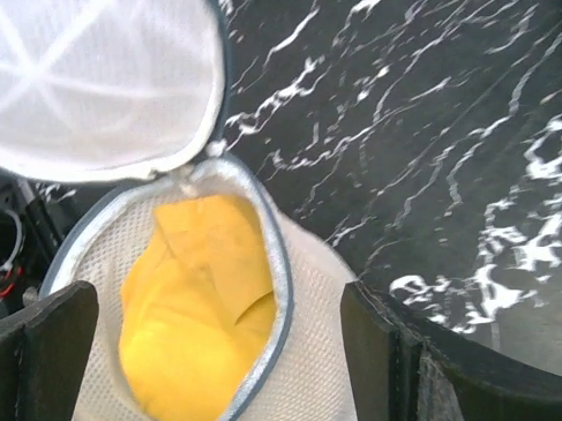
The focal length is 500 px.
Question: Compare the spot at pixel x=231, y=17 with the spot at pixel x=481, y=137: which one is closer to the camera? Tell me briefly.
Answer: Closer: the spot at pixel x=481, y=137

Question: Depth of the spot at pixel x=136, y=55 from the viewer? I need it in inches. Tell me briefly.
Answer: Depth: 7.9in.

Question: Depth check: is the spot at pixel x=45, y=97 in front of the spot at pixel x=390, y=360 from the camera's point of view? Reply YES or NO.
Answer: NO

